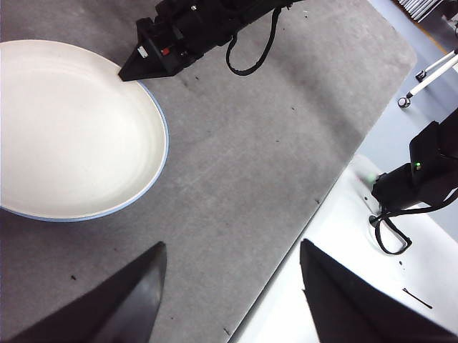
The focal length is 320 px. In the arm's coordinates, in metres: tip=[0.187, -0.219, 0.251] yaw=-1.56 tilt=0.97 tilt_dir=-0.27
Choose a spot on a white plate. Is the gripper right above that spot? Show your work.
White plate: at (84, 135)
Going straight down, the gripper lands at: (141, 325)
Offset right in the image: about -0.088 m
Offset up in the image: about 0.170 m
Image right, in the arm's axes = (cos(yaw), sin(yaw)) = (cos(-1.56), sin(-1.56)) = (0.011, -1.000)
Image up, in the arm's axes = (-sin(yaw), cos(yaw)) = (1.000, 0.011)
Move = offset right * image right + offset up * image up = -0.088 * (0.011, -1.000) + 0.170 * (1.000, 0.011) = (0.169, 0.090) m
Goal = tip + move = (0.187, -0.219) + (0.169, 0.090) = (0.356, -0.129) m
Distance to move = sqrt(0.169^2 + 0.090^2) = 0.191 m
Lined up (within 0.02 m)? 0.191 >= 0.02, so no
